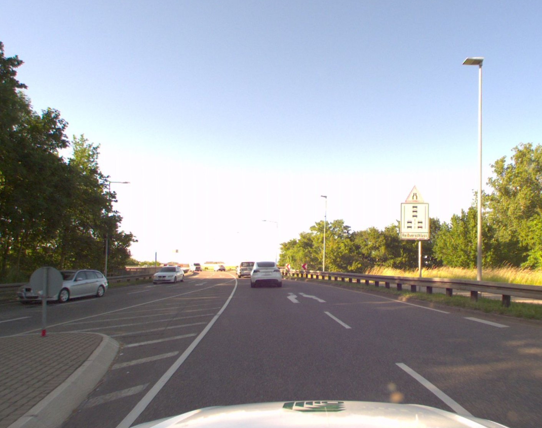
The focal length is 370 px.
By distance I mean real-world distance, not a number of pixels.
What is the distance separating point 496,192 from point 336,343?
73.8 metres

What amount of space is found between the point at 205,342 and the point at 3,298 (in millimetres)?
14787

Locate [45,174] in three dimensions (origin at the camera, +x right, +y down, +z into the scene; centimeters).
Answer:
(-1041, -166, 1901)

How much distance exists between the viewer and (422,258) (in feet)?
206

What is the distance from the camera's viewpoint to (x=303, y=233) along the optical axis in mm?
60912

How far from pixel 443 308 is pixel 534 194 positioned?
193ft

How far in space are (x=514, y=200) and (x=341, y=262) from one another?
132ft

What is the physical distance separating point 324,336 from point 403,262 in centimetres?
5131

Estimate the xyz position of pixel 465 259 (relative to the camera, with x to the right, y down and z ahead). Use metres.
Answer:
(28.81, 6.61, 51.92)

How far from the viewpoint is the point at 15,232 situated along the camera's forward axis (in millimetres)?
20633

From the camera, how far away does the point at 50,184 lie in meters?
19.8

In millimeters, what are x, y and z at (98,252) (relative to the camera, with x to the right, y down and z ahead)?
(-15179, 3579, 34897)

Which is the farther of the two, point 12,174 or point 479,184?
point 12,174

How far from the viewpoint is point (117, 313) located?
1216 cm

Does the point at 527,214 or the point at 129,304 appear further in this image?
the point at 527,214

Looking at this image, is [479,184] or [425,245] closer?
[479,184]

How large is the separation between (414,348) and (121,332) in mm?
6379

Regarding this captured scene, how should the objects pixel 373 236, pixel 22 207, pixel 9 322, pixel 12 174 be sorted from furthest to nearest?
pixel 373 236
pixel 22 207
pixel 12 174
pixel 9 322

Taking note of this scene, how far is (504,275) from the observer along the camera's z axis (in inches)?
712

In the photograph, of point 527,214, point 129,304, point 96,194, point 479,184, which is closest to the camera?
point 479,184

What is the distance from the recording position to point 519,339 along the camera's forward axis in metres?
6.13

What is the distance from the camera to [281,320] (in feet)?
31.0

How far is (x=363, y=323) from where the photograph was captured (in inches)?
337
